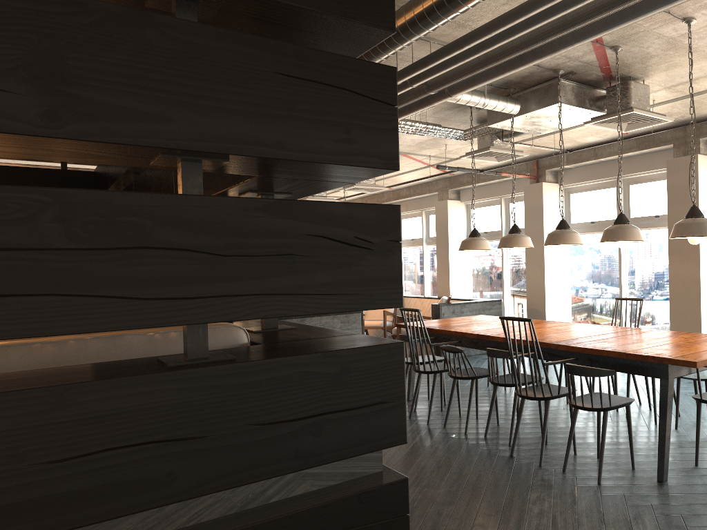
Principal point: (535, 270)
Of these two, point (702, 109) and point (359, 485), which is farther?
point (702, 109)

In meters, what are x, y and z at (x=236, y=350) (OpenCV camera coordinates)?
(-0.80, 0.21, 1.53)

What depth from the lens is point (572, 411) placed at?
4.21 meters

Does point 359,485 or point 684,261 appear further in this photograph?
point 684,261

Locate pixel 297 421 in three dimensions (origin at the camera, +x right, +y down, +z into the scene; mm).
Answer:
(-591, 374, 1426)

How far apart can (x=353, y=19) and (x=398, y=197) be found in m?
11.5

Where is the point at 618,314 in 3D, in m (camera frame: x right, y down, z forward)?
(1.26, 0.66, 8.67)

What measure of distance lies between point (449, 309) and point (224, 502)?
7254mm

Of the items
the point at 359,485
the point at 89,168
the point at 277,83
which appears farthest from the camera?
the point at 89,168

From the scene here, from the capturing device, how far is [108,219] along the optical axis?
118cm

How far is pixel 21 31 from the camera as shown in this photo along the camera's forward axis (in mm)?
1089

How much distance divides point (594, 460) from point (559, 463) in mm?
248

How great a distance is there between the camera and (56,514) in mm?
1120

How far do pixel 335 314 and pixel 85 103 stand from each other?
6.56 meters

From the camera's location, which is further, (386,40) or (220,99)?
(386,40)

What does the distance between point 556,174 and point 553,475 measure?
6242 millimetres

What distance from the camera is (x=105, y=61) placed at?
1.17 meters

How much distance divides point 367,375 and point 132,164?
2.56ft

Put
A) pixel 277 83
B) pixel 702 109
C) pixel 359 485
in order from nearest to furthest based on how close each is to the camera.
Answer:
pixel 277 83 → pixel 359 485 → pixel 702 109

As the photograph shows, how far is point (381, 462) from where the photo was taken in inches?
64.2

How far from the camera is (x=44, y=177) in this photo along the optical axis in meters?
5.03

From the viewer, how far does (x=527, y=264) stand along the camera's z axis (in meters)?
9.37

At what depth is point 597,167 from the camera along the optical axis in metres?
8.68
